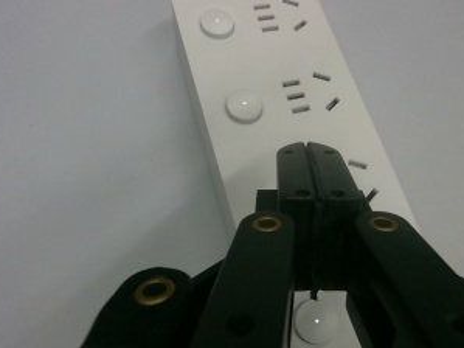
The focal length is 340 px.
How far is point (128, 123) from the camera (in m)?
0.16
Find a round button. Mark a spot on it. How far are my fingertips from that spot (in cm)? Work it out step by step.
Where the fingertips would meet: pixel (295, 172), depth: about 10.8 cm
Round button: pixel (218, 24), depth: about 14.7 cm
Forward = object depth - fingertip depth = 14.7 - 10.8 = 3.9 cm
Right of the fingertips: about -3.2 cm
Down from the fingertips: about -6.7 cm
Straight-line distance = sqrt(forward^2 + right^2 + down^2) = sqrt(3.9^2 + (-3.2)^2 + (-6.7)^2) = 8.4 cm
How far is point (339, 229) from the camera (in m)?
0.08
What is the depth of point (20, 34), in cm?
16.7
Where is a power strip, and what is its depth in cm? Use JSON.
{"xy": [275, 92], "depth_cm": 14.2}
